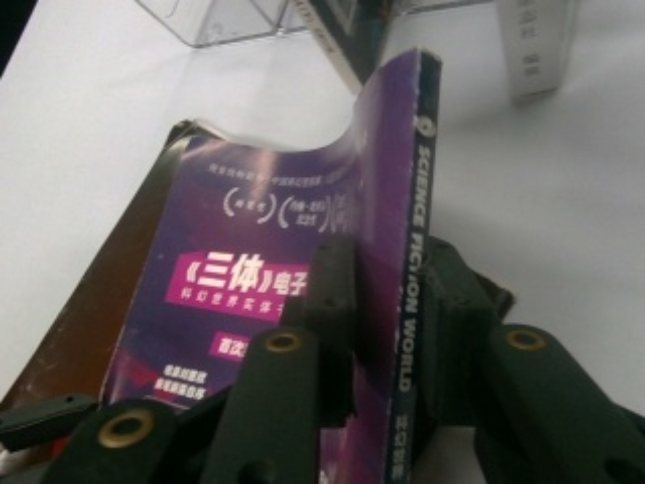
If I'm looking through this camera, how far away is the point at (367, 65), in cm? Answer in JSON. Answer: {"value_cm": 19.2}
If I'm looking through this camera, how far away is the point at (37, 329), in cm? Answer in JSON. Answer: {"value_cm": 28.9}
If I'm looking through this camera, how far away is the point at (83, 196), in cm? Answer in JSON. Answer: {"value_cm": 31.2}
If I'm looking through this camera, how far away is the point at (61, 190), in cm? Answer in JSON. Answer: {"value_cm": 33.3}
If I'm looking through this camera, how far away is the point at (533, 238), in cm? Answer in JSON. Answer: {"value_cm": 14.3}
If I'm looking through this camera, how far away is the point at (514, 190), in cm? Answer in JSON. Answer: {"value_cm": 15.2}
